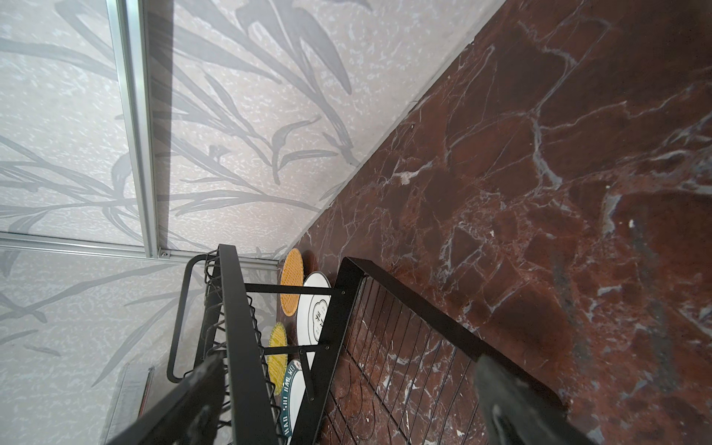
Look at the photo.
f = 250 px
Compute the depth of the spot at pixel <639, 92> in camera coordinates. Reply in plain English.
Roughly 7.7 inches.
Taking the spot at pixel <433, 19> as the reference, how far behind it is the spot at pixel <111, 284> in depth? Reply in plain English.
By about 15.3 inches.
What's the depth to the spot at pixel <517, 256>? Reply in plain English.
9.8 inches.
